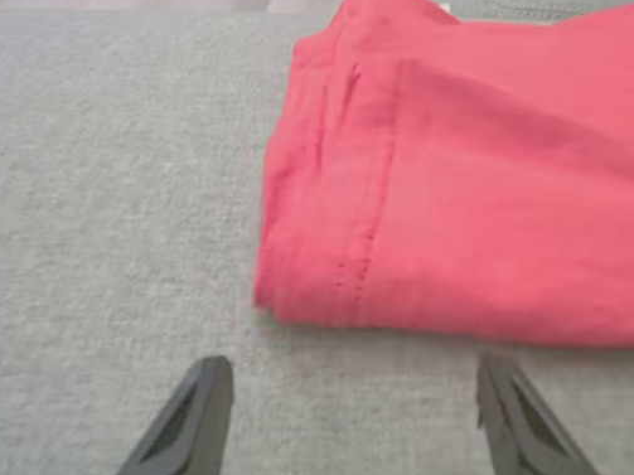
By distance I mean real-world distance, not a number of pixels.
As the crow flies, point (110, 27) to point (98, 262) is 8 inches.
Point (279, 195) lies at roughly 7 inches from the camera.
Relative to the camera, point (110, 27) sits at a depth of 13 inches.
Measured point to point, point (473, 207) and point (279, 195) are 2 inches apart.
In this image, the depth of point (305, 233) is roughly 6 inches.
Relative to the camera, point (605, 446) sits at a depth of 5 inches.
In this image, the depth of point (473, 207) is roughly 6 inches.
